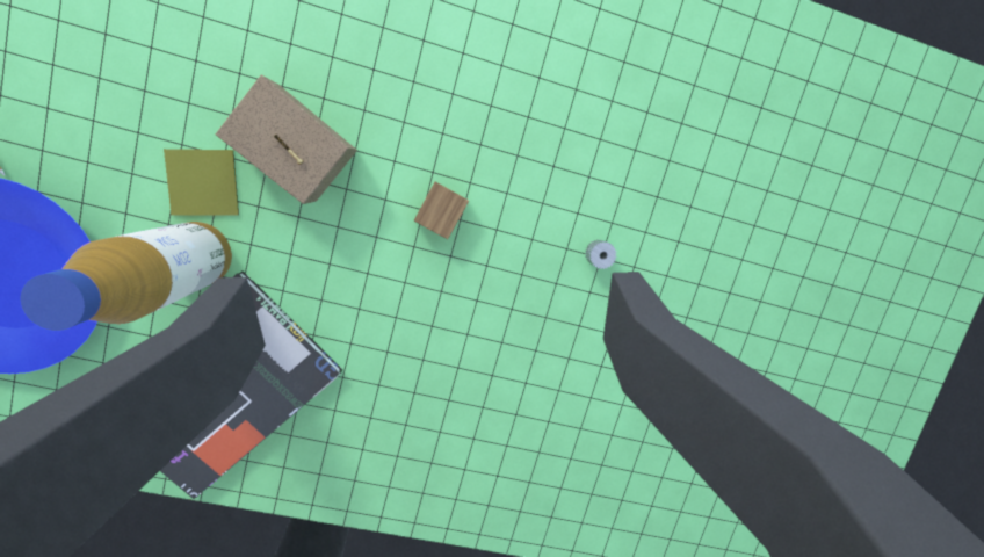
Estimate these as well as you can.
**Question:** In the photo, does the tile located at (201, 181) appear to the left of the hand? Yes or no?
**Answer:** Yes

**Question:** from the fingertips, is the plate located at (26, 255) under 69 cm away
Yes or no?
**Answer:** Yes

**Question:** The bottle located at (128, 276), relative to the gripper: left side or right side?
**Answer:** Left

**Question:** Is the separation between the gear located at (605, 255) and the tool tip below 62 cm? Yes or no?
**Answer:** Yes

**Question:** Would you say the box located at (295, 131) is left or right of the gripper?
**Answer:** Left

